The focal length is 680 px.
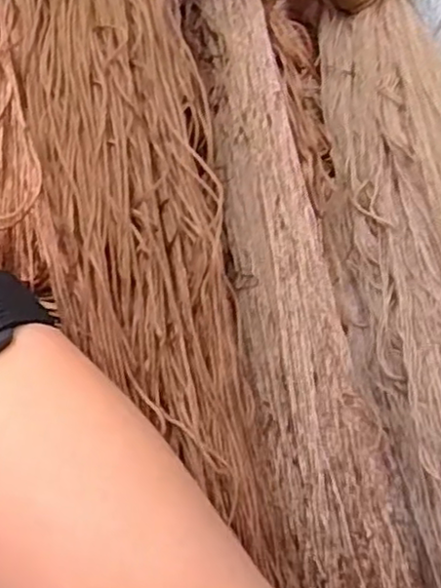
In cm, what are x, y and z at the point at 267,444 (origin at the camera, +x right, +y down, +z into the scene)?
(2.0, 6.5, 29.4)

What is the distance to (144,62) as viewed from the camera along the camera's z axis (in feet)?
0.786

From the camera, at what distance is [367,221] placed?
0.378 m

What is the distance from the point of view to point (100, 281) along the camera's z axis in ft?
0.728

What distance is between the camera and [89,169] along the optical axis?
0.223 meters

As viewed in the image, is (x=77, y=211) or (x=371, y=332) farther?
(x=371, y=332)

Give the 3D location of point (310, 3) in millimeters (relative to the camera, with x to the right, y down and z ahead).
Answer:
(55, -178, 412)

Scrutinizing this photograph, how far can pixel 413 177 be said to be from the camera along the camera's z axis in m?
0.359

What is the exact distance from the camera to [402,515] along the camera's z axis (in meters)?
0.371

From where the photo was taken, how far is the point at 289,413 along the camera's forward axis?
29.6 centimetres

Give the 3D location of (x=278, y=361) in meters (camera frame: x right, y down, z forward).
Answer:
(0.026, 0.030, 0.300)

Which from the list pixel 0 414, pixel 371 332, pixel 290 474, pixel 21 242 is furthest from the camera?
pixel 371 332

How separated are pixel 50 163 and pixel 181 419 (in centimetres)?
9.6

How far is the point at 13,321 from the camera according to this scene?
7.45 inches

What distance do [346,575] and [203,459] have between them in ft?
0.344

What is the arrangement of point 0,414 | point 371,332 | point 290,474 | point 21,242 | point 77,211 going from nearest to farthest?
point 0,414 < point 77,211 < point 21,242 < point 290,474 < point 371,332

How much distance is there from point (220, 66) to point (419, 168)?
119 millimetres

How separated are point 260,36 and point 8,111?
0.145 metres

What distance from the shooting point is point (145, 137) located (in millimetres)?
236

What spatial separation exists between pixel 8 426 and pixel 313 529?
0.162 meters

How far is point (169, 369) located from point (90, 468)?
65 millimetres

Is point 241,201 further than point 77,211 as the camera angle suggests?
Yes
